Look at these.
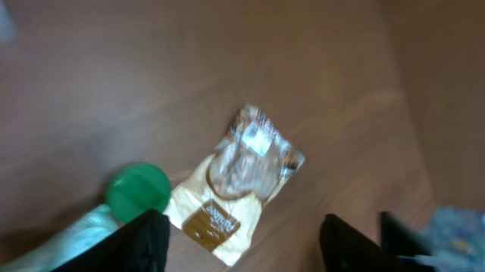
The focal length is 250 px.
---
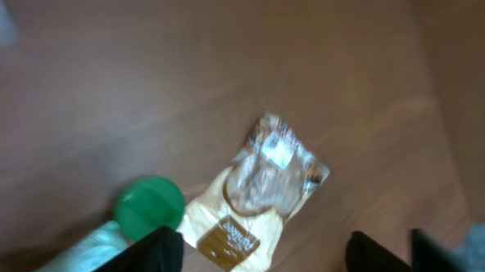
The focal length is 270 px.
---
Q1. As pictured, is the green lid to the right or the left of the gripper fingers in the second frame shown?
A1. Left.

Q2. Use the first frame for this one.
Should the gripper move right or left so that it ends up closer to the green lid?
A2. Left.

